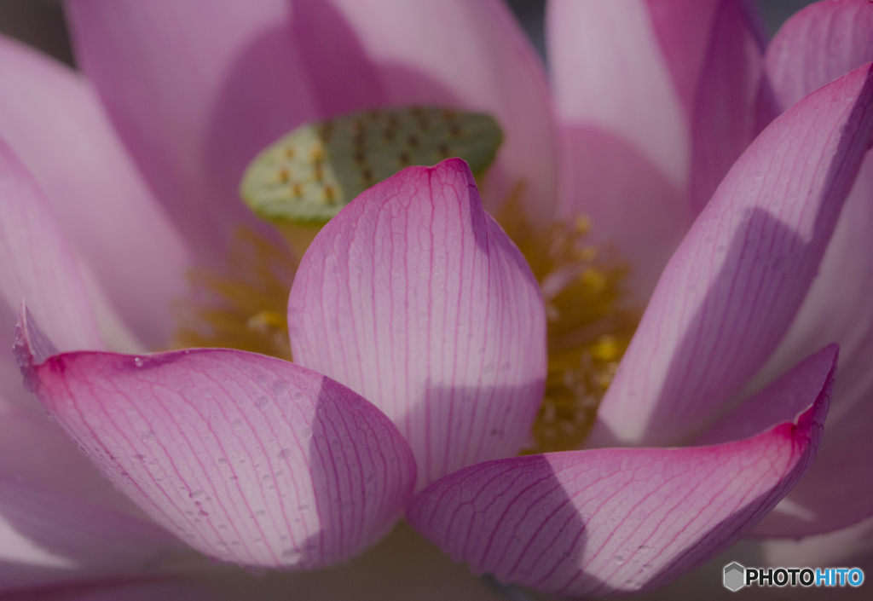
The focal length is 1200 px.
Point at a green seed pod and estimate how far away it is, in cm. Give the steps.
Location: (360, 157)
Endpoints: (242, 191), (494, 120)
Size in the image = sqrt((494 - 242)^2 + (191 - 120)^2) = 262 px
Actual size ≈ 3.4 cm
Distance = focal length * actual size / size in the image = 1200 * 3.4 / 262 = 15.6 cm
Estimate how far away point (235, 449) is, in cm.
11.1
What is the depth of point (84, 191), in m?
0.170
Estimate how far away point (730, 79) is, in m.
0.140
